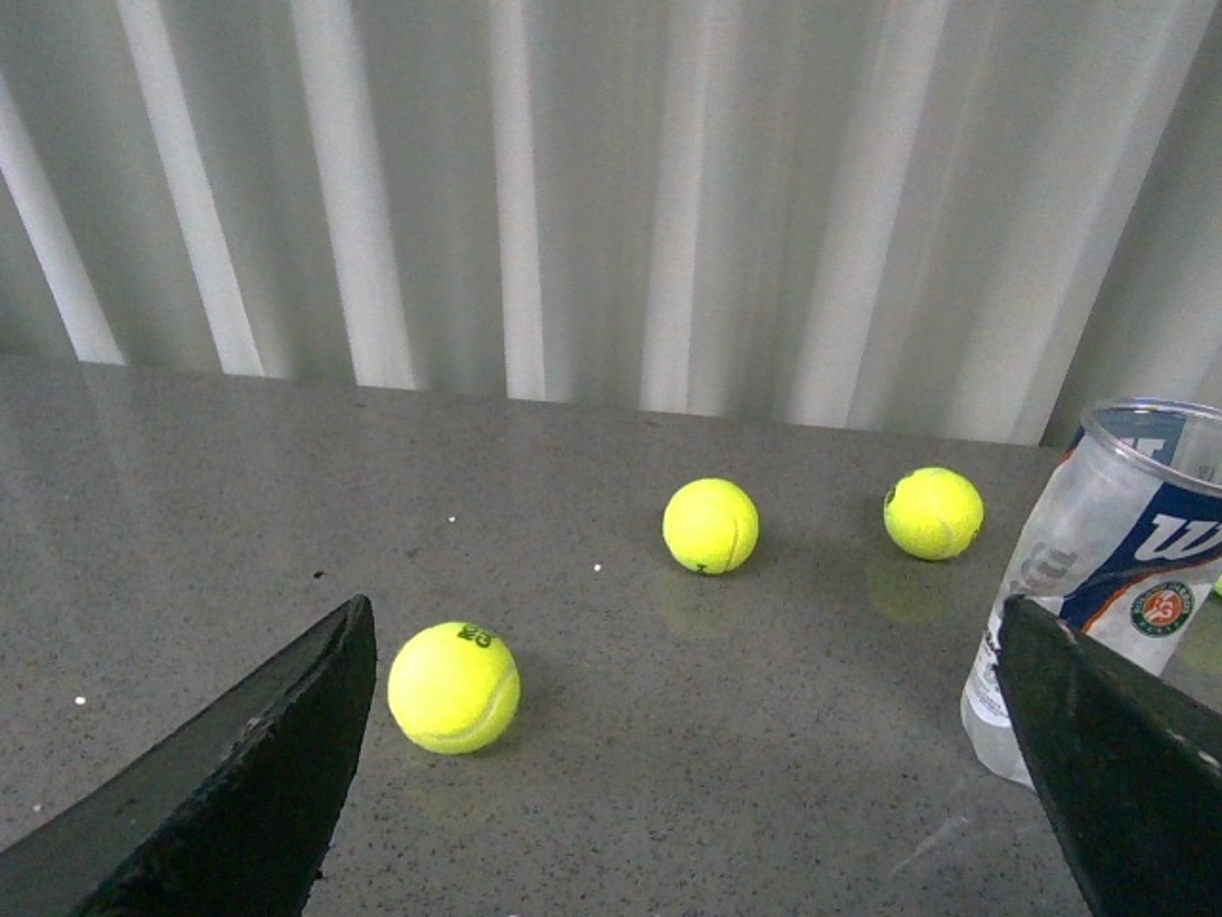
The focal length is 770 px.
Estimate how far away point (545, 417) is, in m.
0.74
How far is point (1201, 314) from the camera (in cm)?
64.7
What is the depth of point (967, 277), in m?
0.68
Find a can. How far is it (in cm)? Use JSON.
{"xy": [1108, 575], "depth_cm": 33.5}
